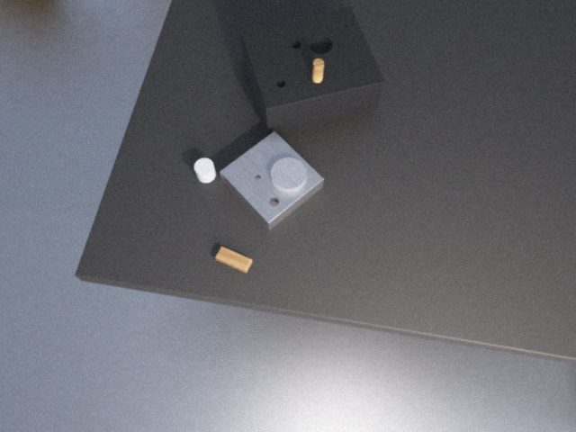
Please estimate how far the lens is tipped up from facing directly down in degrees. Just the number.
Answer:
24
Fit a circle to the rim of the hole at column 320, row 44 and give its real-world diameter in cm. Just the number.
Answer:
3.8
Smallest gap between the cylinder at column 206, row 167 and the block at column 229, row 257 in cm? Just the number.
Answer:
11.1
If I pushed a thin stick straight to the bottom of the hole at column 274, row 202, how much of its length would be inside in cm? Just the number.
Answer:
1.3
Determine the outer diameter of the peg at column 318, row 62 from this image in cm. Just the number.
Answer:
1.6
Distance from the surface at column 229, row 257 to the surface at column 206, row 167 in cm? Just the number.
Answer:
14.4
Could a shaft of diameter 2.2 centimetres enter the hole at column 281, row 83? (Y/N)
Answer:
N.
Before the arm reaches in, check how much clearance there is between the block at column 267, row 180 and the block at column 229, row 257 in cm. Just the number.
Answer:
5.4
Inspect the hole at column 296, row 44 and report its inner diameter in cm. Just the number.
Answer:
1.5
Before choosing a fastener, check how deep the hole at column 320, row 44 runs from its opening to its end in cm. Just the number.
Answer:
1.5
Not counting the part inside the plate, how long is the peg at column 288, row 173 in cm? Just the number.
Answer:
1.0
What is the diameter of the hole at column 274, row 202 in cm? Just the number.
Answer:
1.4
